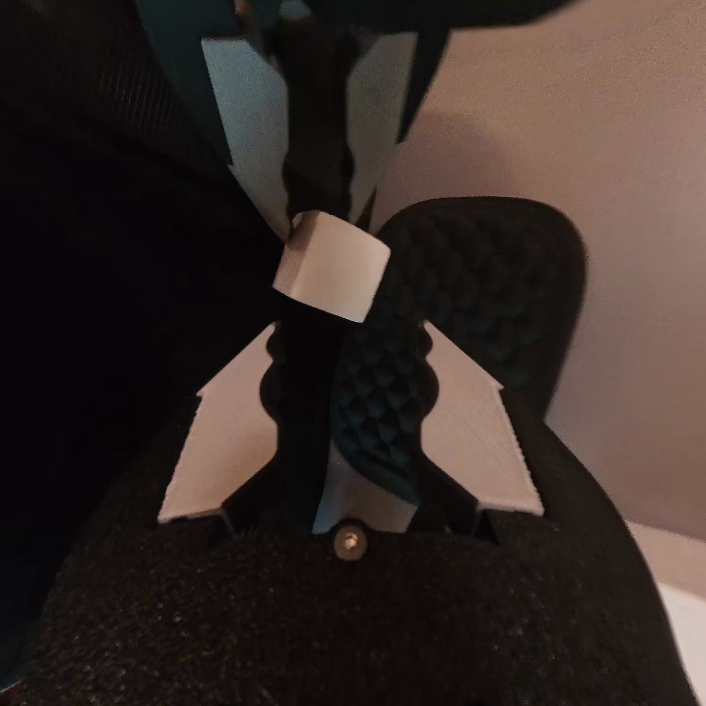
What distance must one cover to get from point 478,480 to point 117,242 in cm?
17.7

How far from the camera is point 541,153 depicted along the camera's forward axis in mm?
161

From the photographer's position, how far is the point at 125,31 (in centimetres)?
12.2

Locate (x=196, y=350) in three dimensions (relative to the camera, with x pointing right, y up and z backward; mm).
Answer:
(-90, 1, -171)

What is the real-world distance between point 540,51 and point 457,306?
0.15 metres

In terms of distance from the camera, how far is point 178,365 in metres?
0.17

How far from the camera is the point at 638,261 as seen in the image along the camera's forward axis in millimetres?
139

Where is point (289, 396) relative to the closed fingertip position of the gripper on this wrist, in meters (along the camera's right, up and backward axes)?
(-0.046, -0.045, -0.061)

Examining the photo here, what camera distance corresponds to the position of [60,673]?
41 mm

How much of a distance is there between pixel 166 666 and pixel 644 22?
274 millimetres

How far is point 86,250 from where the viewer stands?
0.434 feet

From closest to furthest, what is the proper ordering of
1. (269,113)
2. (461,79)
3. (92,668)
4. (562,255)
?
(92,668)
(269,113)
(562,255)
(461,79)

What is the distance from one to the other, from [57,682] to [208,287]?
16.1 cm

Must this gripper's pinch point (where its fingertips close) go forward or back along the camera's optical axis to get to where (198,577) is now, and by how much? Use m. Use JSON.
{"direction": "back", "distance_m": 0.106}

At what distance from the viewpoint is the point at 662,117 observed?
0.14 metres

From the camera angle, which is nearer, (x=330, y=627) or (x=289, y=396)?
(x=330, y=627)

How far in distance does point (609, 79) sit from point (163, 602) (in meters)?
0.25

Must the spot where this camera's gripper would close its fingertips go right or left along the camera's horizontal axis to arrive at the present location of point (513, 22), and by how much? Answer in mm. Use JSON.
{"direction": "right", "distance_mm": 25}

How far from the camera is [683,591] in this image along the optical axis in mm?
97

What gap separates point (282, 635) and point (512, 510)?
0.05 metres

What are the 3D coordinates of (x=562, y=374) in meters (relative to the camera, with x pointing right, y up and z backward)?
(0.109, -0.011, -0.154)

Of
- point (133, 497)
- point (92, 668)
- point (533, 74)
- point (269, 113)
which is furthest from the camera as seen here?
point (533, 74)

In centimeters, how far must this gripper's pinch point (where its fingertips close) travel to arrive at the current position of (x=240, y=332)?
8.1

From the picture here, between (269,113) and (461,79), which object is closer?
(269,113)

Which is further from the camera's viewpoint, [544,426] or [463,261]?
[463,261]

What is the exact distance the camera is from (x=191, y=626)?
0.138ft

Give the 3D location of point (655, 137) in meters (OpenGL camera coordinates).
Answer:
(0.140, 0.100, -0.137)
